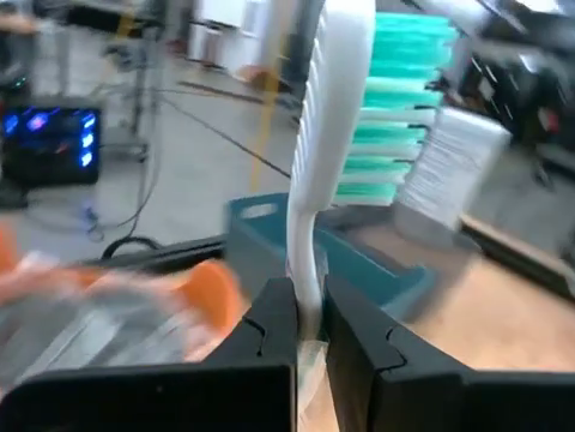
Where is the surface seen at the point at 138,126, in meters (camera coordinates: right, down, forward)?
(-1.239, -0.741, 3.182)

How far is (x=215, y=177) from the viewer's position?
293.3 cm

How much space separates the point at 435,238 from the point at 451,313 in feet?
0.565

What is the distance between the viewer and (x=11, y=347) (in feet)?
0.793

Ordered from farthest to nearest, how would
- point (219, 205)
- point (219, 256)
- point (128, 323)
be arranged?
point (219, 205) → point (219, 256) → point (128, 323)

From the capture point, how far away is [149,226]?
2077 mm

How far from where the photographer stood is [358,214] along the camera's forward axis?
1.993ft

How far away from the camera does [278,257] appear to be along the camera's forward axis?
13.67 inches

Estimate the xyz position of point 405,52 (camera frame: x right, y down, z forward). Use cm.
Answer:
(2.2, -3.1, 7.5)

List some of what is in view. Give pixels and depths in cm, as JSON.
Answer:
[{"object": "teal-and-white toothbrush", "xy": [333, 143], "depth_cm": 7.4}]

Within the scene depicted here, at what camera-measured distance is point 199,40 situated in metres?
5.548

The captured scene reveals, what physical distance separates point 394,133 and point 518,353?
0.478 m

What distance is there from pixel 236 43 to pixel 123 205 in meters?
4.201

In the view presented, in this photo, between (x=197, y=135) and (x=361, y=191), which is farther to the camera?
(x=197, y=135)

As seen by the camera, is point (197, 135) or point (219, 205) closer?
point (219, 205)

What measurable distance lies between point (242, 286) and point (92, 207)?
6.520ft

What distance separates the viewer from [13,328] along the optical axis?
0.248 m

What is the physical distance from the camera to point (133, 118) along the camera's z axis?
10.168 ft
